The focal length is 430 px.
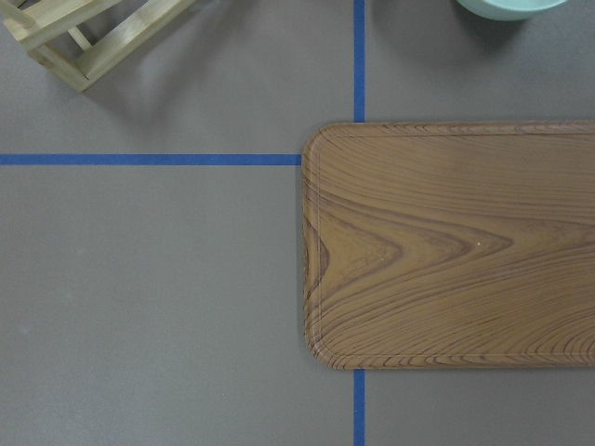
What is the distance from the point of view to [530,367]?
37.8cm

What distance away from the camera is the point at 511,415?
1.253ft

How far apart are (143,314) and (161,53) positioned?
239mm

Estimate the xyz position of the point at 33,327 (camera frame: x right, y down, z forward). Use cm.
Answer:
(-23.9, 9.2, 39.1)

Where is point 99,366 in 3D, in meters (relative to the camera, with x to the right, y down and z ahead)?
(-0.179, 0.127, 0.389)

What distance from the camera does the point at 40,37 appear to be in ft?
0.997

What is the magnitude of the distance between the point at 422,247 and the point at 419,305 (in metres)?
0.050

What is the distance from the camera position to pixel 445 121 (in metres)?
0.393

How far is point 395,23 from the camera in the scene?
1.304 feet

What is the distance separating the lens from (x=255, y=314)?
1.274 feet

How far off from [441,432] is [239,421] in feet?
0.588

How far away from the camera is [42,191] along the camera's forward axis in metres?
0.394

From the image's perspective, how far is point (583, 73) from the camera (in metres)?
0.393

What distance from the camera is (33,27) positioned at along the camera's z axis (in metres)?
0.297

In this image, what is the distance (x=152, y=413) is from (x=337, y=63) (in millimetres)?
358

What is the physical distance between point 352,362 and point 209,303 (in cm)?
13.7

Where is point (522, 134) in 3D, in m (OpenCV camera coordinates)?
(0.199, -0.081, 0.382)

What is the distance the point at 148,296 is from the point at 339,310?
0.172 meters
